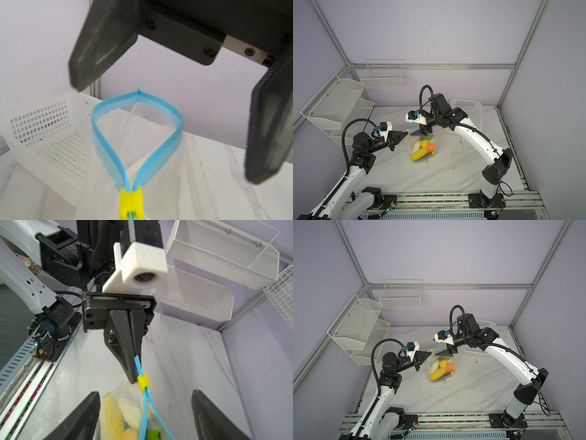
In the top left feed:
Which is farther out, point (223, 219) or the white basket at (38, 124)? The farther one is the white basket at (38, 124).
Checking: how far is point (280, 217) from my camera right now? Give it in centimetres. About 54.0 centimetres.
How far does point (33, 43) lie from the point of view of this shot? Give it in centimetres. It's about 67.9 centimetres away.
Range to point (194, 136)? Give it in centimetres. About 79.5 centimetres from the camera.
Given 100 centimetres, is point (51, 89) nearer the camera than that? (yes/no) yes
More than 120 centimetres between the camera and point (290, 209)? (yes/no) no
